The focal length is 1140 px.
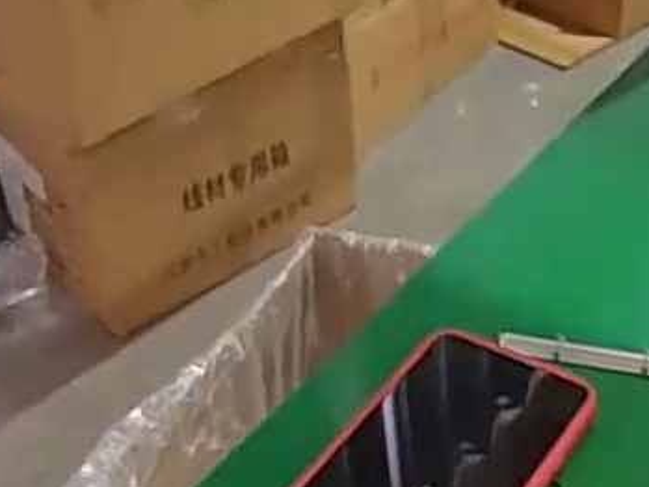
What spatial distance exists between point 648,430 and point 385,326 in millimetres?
121

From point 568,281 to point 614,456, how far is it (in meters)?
0.11

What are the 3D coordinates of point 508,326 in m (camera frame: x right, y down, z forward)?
(0.085, 0.038, 0.528)

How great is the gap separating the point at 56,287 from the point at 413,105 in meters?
0.80

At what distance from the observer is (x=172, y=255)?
1.77m

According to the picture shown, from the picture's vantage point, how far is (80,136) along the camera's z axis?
1.45 meters

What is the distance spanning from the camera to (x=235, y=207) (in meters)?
1.79

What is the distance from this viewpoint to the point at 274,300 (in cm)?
116.6

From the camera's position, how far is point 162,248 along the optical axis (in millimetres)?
1752

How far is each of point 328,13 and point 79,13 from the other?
1.766ft

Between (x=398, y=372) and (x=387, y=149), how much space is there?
1725 millimetres

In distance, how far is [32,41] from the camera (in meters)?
1.34

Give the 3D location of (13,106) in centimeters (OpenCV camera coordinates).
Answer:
(-42.4, -18.7, 154.6)

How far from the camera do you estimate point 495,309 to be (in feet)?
1.76

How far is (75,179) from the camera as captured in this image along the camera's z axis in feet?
5.39

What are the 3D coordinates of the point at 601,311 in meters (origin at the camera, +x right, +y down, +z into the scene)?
(0.131, 0.032, 0.539)

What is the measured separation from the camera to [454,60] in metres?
2.30
